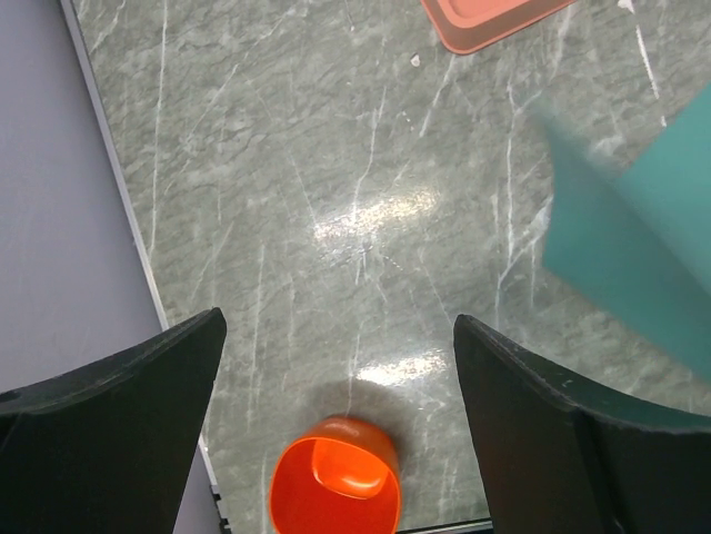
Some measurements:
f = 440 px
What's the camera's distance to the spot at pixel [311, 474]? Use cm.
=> The camera is 43cm from the spot at pixel [311, 474].
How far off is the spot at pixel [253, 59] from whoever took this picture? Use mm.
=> Close to 425mm.
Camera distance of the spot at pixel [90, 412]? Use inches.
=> About 3in.
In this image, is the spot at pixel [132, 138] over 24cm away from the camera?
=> yes
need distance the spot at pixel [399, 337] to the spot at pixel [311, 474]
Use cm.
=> roughly 17cm
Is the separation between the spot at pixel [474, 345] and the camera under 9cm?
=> no
